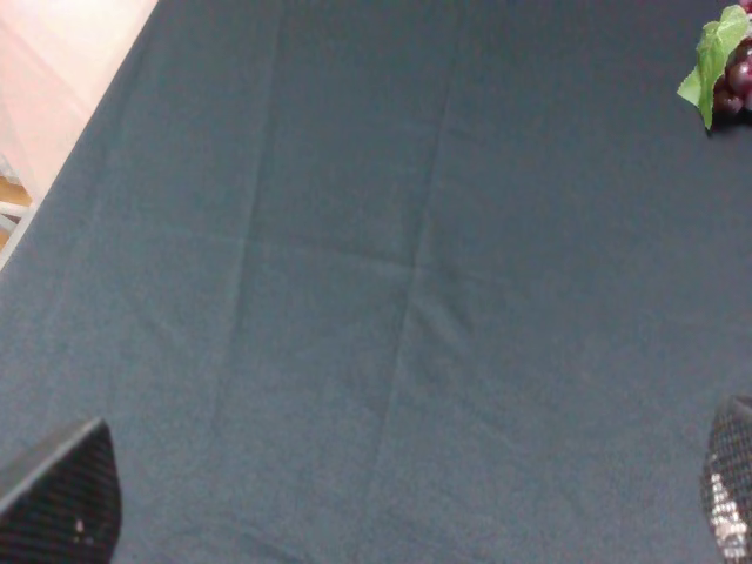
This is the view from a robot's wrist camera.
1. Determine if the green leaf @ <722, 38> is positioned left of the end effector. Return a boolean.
false
